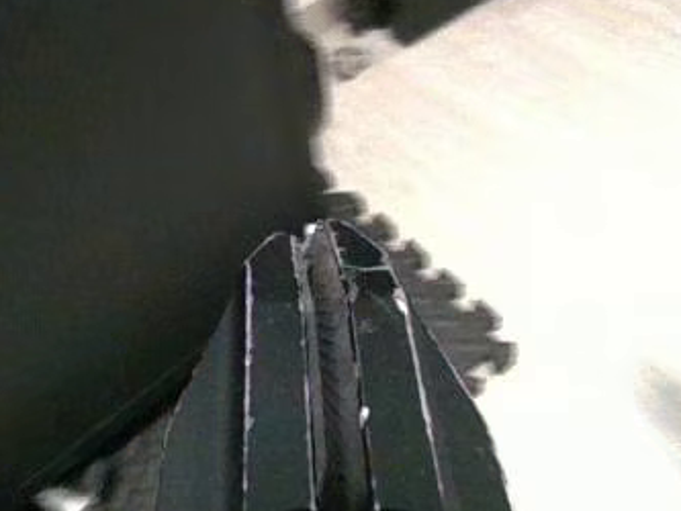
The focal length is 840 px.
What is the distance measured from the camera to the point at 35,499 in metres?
0.89

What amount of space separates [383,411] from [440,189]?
994 millimetres

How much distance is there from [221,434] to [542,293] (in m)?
0.91

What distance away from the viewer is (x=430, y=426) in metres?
0.08

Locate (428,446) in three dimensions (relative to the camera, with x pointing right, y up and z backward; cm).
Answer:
(0.7, -1.6, -7.5)

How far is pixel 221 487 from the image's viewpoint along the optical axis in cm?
7.1

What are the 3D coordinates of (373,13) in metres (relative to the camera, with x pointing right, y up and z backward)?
(0.045, 0.339, -1.160)

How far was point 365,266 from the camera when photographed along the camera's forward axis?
9.2 cm

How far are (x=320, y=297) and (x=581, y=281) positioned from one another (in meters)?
0.91

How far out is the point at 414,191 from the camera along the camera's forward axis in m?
1.06

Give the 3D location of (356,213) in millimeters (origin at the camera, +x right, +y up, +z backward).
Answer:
(18, 53, -1051)

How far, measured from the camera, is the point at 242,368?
0.08 m

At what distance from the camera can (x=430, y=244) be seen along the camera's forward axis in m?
1.01

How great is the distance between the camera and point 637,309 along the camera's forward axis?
93.4cm

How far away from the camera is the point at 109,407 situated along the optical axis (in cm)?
87.7
